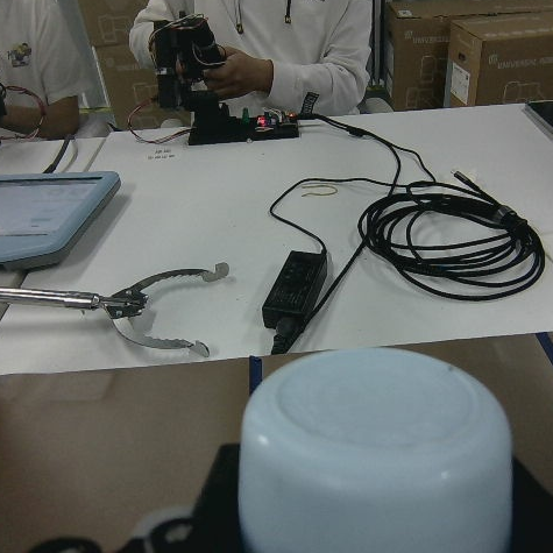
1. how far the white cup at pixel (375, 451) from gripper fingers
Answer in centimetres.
6
